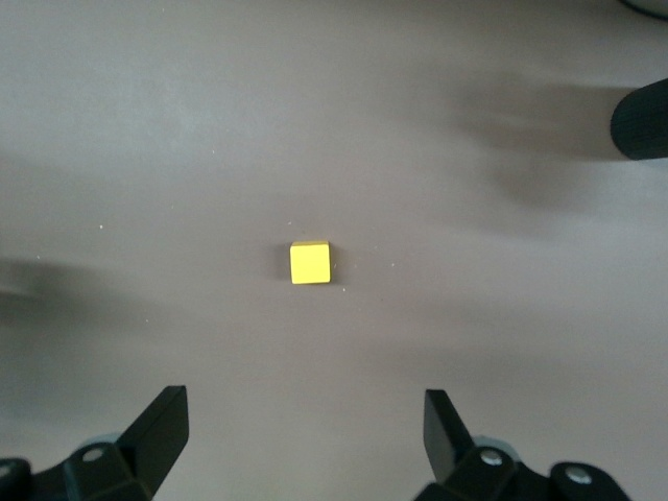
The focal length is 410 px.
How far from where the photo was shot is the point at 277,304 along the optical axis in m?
0.578

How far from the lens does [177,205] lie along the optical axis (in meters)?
0.556

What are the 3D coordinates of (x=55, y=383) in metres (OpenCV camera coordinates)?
(-0.418, 0.196, 0.596)

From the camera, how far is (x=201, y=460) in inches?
24.22

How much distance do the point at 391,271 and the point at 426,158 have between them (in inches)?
6.43

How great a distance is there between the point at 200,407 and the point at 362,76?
52.6cm

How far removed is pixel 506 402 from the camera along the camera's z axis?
0.601 meters

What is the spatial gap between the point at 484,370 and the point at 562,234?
0.224 meters

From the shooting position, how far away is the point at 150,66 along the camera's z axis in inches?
20.81

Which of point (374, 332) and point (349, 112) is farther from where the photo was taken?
point (374, 332)

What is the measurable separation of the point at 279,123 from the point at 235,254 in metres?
0.189

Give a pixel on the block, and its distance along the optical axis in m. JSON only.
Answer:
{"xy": [311, 262], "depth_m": 0.520}

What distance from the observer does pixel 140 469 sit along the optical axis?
11.5cm

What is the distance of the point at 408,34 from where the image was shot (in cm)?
52.4

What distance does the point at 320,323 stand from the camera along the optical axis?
0.583m

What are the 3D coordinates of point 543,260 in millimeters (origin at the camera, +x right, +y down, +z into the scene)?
(293, 12, 569)

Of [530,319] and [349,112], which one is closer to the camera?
[349,112]

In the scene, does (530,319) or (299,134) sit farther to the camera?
(530,319)
